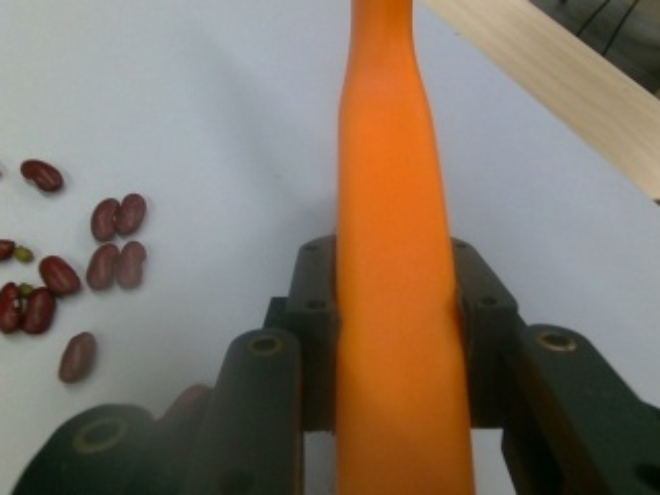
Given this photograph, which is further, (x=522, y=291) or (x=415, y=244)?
(x=522, y=291)

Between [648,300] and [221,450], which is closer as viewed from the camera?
[221,450]

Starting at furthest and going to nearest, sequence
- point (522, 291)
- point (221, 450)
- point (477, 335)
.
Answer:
point (522, 291) > point (477, 335) > point (221, 450)

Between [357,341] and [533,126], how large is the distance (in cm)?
17.7

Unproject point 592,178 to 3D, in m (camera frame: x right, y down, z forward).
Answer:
(0.120, -0.031, 0.200)

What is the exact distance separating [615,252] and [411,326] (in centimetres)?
14.8

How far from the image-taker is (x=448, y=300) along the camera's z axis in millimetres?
80

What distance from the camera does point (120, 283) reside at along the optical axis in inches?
5.81

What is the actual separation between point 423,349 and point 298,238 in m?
0.097

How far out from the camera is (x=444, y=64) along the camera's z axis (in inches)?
8.74

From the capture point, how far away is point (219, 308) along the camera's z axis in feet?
0.489

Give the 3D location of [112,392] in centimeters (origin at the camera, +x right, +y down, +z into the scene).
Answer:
(-6.4, 4.3, 13.3)

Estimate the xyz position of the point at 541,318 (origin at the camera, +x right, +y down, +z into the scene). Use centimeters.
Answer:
(7.8, 2.6, 16.3)

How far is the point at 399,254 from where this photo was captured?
3.24 inches

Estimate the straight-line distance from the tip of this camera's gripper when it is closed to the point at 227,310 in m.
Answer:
0.060

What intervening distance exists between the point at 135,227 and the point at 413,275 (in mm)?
113

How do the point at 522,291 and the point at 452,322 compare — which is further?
the point at 522,291

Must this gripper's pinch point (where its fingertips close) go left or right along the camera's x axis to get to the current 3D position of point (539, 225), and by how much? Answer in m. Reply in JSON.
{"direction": "right", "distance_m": 0.075}

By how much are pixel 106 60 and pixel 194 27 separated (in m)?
0.043

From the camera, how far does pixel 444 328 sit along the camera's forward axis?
0.254 ft

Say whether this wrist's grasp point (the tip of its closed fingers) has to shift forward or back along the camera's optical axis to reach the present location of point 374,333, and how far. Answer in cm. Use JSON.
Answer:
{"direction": "back", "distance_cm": 3.4}

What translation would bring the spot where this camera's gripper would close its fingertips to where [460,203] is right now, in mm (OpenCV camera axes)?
(42, -25, 71)

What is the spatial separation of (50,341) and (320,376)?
0.103m

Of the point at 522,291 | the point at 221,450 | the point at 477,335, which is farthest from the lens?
the point at 522,291

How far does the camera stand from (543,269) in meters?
0.173

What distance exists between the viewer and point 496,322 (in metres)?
0.074

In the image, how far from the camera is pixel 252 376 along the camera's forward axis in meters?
0.064
